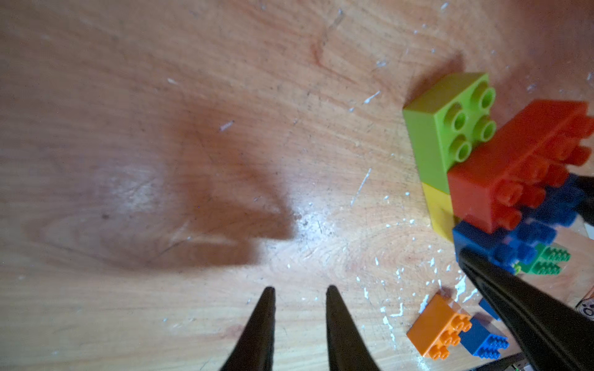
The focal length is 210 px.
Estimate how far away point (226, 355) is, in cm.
12.4
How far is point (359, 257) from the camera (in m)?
0.136
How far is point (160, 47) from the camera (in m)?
0.066
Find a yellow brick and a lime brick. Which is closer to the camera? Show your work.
Yellow brick: pixel (444, 220), depth ~ 13.8 cm
Lime brick: pixel (450, 124), depth ~ 9.6 cm
Compare the depths: 9.6 < 13.8
Closer to the camera: lime brick
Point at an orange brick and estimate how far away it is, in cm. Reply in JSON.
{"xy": [434, 333], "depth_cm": 18.0}
